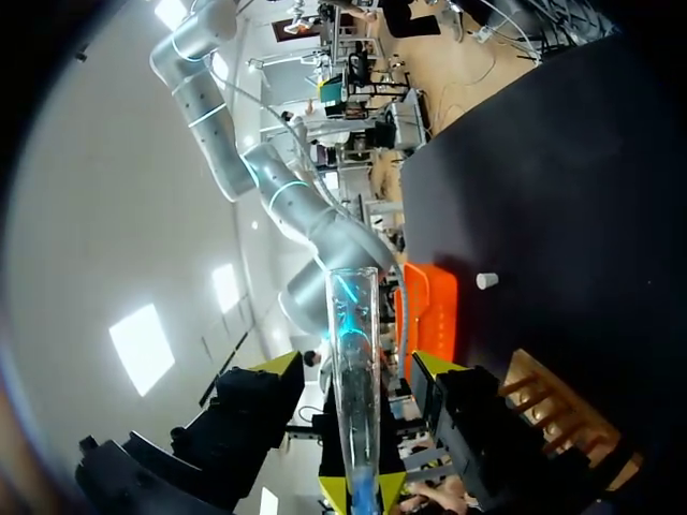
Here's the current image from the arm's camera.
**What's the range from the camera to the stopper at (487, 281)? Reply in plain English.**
Looking through the camera, the stopper at (487, 281) is about 0.27 meters away.

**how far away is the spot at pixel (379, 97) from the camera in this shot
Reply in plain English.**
The depth of the spot at pixel (379, 97) is 2.89 meters.

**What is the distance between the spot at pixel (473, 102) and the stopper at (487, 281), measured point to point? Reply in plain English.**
Between the spot at pixel (473, 102) and the stopper at (487, 281), the distance is 1.46 meters.

